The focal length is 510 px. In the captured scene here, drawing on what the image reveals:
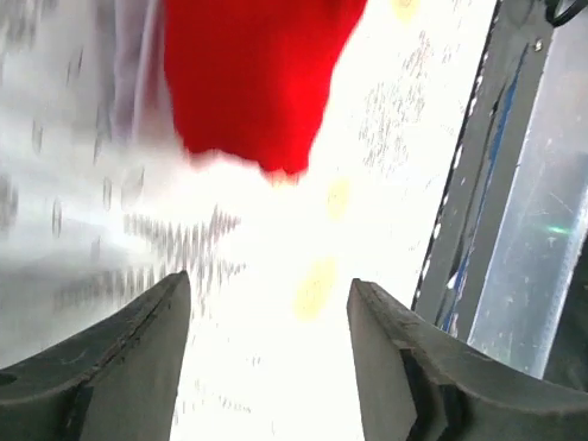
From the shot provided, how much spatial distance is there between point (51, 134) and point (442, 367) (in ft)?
0.338

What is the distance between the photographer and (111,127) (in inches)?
5.32

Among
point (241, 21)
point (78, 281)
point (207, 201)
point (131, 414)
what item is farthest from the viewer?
point (207, 201)

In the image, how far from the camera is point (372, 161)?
0.810 ft

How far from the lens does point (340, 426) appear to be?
10.87 inches

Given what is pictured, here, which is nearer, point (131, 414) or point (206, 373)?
point (131, 414)

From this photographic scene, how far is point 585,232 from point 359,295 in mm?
772

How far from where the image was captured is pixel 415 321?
4.24 inches

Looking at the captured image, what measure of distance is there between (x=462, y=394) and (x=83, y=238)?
106 mm

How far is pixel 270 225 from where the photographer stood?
196mm

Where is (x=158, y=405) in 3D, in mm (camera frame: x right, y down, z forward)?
(-27, 38, 102)

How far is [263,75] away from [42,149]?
56 millimetres

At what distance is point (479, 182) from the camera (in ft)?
1.204

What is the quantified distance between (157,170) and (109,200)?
0.68 inches

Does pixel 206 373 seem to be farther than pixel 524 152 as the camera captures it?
No

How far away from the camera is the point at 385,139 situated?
0.829 ft

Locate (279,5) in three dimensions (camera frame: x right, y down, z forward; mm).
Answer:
(-3, -49, 116)

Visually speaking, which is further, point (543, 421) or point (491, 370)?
point (491, 370)

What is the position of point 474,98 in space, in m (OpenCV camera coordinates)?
(0.116, -0.079, 0.331)

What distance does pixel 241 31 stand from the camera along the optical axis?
0.374 ft

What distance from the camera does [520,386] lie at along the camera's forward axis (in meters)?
0.072

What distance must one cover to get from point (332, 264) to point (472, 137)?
0.538ft

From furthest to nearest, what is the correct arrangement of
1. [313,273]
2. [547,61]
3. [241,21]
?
[547,61] → [313,273] → [241,21]
